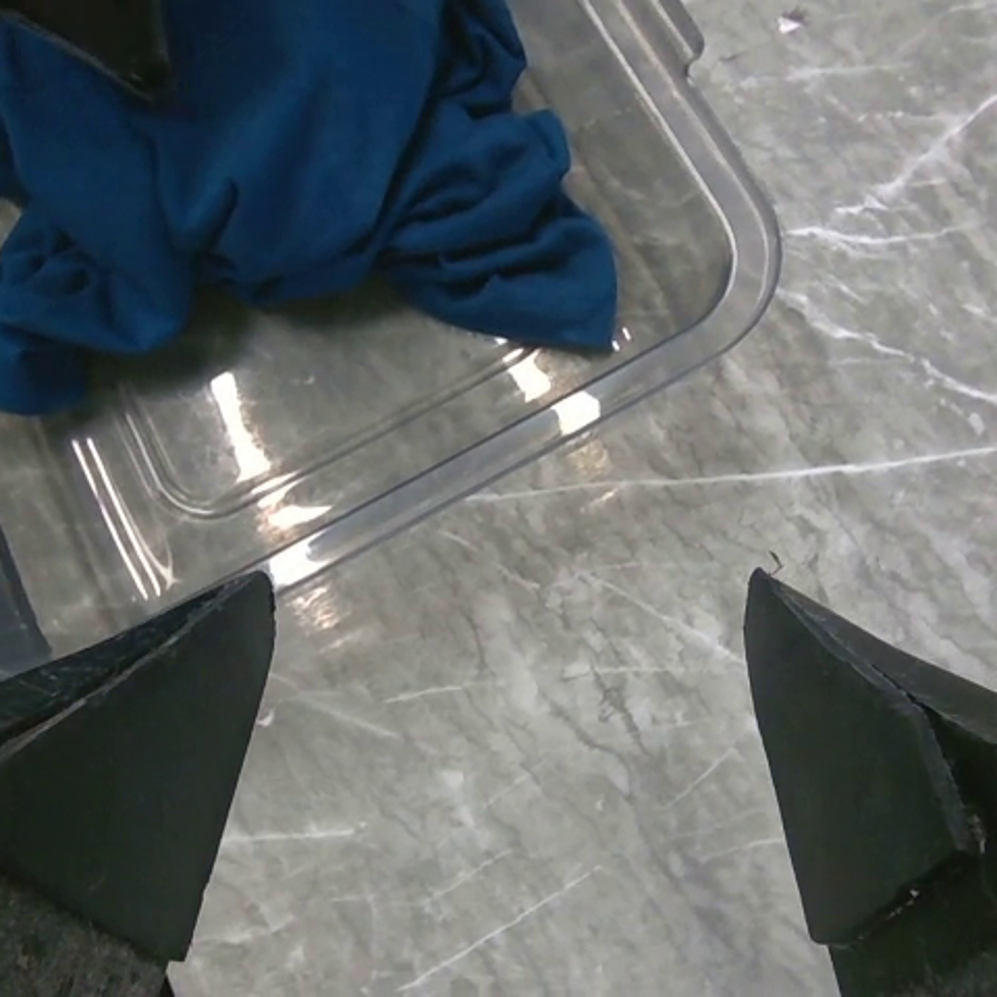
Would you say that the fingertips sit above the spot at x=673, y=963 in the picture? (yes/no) Yes.
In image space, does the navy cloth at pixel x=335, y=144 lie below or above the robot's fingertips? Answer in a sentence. The navy cloth at pixel x=335, y=144 appears above the robot's fingertips in the image.
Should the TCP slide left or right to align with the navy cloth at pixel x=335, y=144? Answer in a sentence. With the gripper as reference, the navy cloth sits to the left.
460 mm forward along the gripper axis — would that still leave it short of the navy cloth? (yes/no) No.
